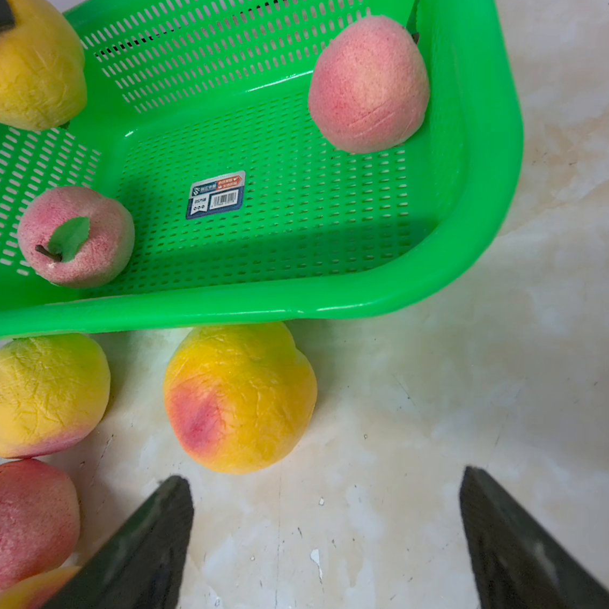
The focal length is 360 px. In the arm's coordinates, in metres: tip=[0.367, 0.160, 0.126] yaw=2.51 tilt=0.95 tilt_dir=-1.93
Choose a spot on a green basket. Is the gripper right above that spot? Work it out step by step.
Green basket: at (349, 235)
Going straight down, the gripper lands at: (399, 485)
Gap right in the image ≈ -0.023 m
Gap up in the image ≈ 0.143 m
Image right, in the arm's axes = (cos(yaw), sin(yaw)) = (cos(2.51), sin(2.51)) = (-0.807, 0.590)
Image up, in the arm's axes = (-sin(yaw), cos(yaw)) = (-0.590, -0.807)
Move = gap right × image right + gap up × image up = -0.023 × (-0.807, 0.590) + 0.143 × (-0.590, -0.807) = (-0.066, -0.129) m
Goal = tip + move = (0.367, 0.160) + (-0.066, -0.129) = (0.301, 0.031) m
Distance to move = √((-0.066)² + (-0.129)²) = 0.145 m
Lined up (within 0.02 m)? 0.145 ≥ 0.02, so no
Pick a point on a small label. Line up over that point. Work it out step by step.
Small label: at (216, 195)
Going straight down, the gripper lands at: (399, 485)
Gap right in the image ≈ -0.138 m
Gap up in the image ≈ 0.202 m
Image right, in the arm's axes = (cos(yaw), sin(yaw)) = (cos(2.51), sin(2.51)) = (-0.807, 0.590)
Image up, in the arm's axes = (-sin(yaw), cos(yaw)) = (-0.590, -0.807)
Move = gap right × image right + gap up × image up = -0.138 × (-0.807, 0.590) + 0.202 × (-0.590, -0.807) = (-0.008, -0.244) m
Goal = tip + move = (0.367, 0.160) + (-0.008, -0.244) = (0.359, -0.084) m
Distance to move = √((-0.008)² + (-0.244)²) = 0.244 m
Lined up before the move (within 0.02 m)? 0.244 ≥ 0.02, so no
